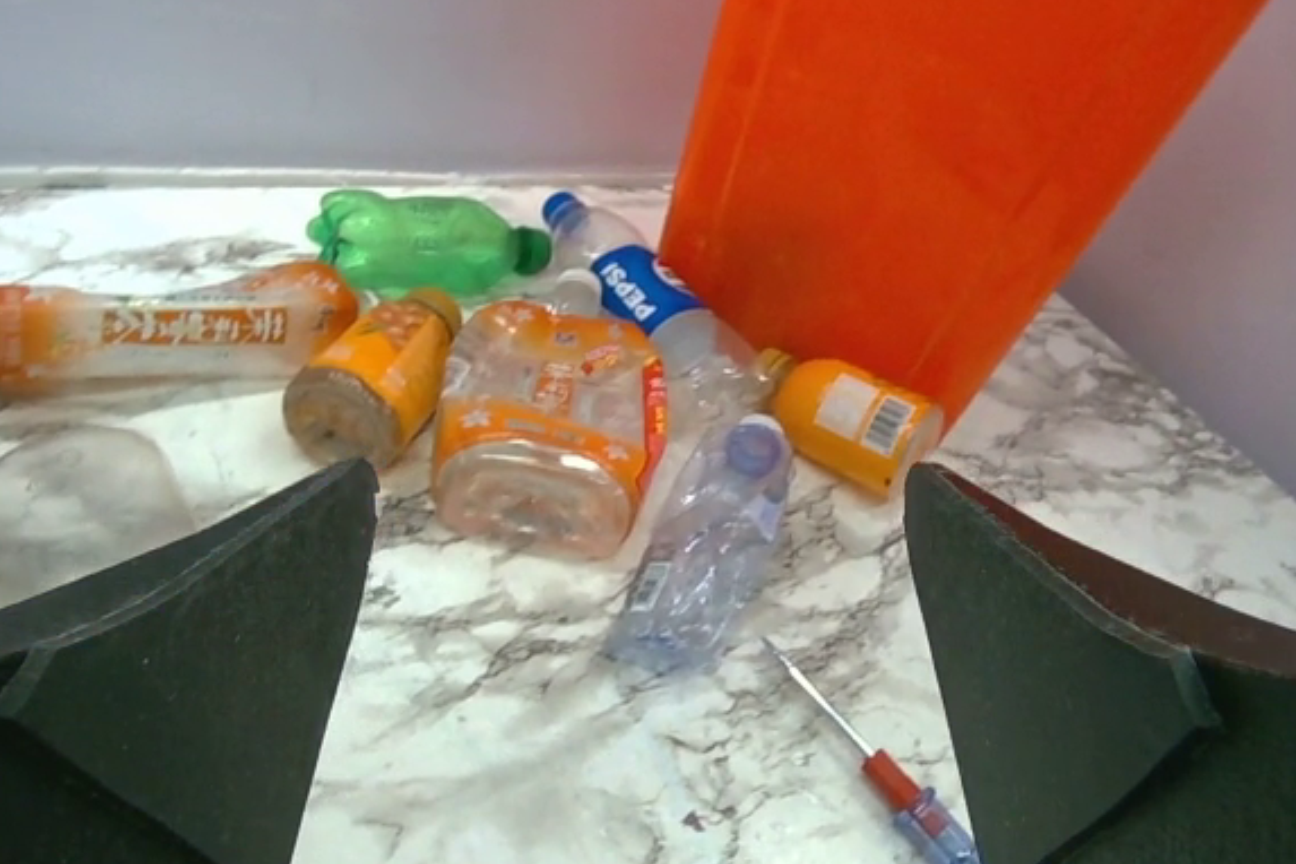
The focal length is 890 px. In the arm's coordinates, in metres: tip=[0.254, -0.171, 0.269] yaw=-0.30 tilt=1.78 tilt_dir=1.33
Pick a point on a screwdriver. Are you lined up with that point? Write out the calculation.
Screwdriver: pixel (926, 822)
Going straight down, the gripper lands: below the picture
Offset right in the picture ≈ 0.187 m
Offset up in the picture ≈ 0.077 m
Picture right, in the arm's axes = (cos(yaw), sin(yaw)) = (cos(-0.30), sin(-0.30)) = (0.955, -0.296)
Picture up, in the arm's axes = (-sin(yaw), cos(yaw)) = (0.296, 0.955)
Move = offset right · picture right + offset up · picture up = 0.187 · (0.955, -0.296) + 0.077 · (0.296, 0.955) = (0.201, 0.018) m
Target = tip + move = (0.254, -0.171) + (0.201, 0.018) = (0.455, -0.153) m
Distance to move = √(0.201² + 0.018²) = 0.202 m
Lined up (within 0.02 m)? 0.202 ≥ 0.02, so no
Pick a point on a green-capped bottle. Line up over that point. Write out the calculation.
Green-capped bottle: pixel (392, 245)
Going straight down, the gripper lands: below the picture
Offset right in the picture ≈ -0.114 m
Offset up in the picture ≈ 0.359 m
Picture right, in the arm's axes = (cos(yaw), sin(yaw)) = (cos(-0.30), sin(-0.30)) = (0.955, -0.296)
Picture up, in the arm's axes = (-sin(yaw), cos(yaw)) = (0.296, 0.955)
Move = offset right · picture right + offset up · picture up = -0.114 · (0.955, -0.296) + 0.359 · (0.296, 0.955) = (-0.003, 0.377) m
Target = tip + move = (0.254, -0.171) + (-0.003, 0.377) = (0.251, 0.206) m
Distance to move = √((-0.003)² + 0.377²) = 0.377 m
Lined up to begin with (within 0.02 m)? 0.377 ≥ 0.02, so no
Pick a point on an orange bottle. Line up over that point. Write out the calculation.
Orange bottle: pixel (849, 421)
Going straight down, the gripper lands: below the picture
Offset right in the picture ≈ 0.167 m
Offset up in the picture ≈ 0.288 m
Picture right, in the arm's axes = (cos(yaw), sin(yaw)) = (cos(-0.30), sin(-0.30)) = (0.955, -0.296)
Picture up, in the arm's axes = (-sin(yaw), cos(yaw)) = (0.296, 0.955)
Move = offset right · picture right + offset up · picture up = 0.167 · (0.955, -0.296) + 0.288 · (0.296, 0.955) = (0.245, 0.226) m
Target = tip + move = (0.254, -0.171) + (0.245, 0.226) = (0.499, 0.055) m
Distance to move = √(0.245² + 0.226²) = 0.333 m
Lined up to begin with (within 0.02 m)? 0.333 ≥ 0.02, so no
